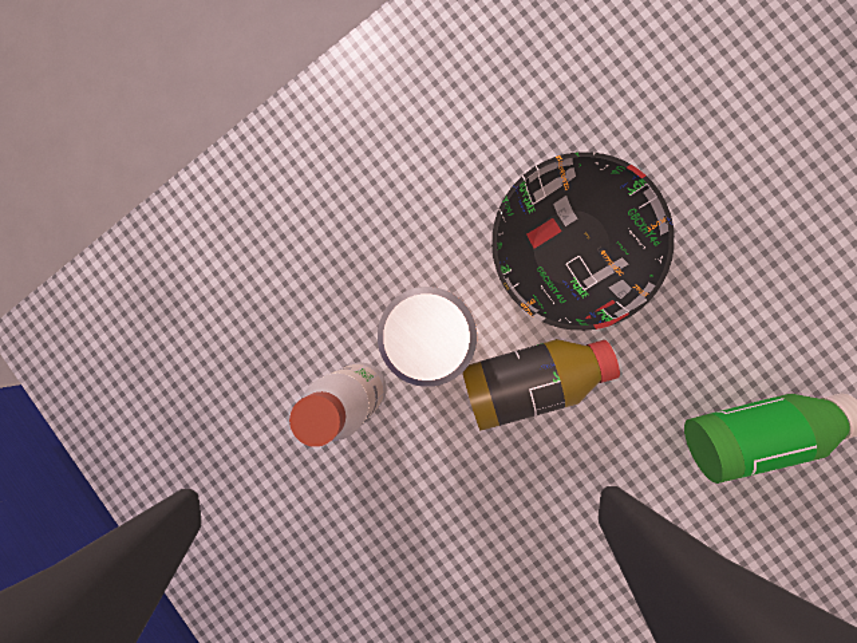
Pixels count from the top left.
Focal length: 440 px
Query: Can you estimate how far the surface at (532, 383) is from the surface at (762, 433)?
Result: 15.9 cm
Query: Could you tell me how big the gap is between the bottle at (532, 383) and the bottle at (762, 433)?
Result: 6.3 cm
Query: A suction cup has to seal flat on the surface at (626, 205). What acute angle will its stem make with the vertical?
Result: 40 degrees
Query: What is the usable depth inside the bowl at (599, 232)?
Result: 3.0 cm
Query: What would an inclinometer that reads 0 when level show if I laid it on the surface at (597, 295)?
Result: 37 degrees
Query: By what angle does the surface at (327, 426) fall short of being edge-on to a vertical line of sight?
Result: 90 degrees
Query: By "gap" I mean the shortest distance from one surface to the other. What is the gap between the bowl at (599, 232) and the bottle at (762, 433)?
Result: 9.1 cm
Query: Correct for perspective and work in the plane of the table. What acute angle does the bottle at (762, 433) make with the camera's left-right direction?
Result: 16 degrees
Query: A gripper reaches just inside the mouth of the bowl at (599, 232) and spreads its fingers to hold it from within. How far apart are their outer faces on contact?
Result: 12.2 cm
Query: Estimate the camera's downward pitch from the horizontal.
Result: 85 degrees
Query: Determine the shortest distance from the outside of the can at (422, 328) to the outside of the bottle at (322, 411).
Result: 3.5 cm
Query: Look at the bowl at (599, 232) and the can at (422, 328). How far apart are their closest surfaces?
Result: 3.1 cm
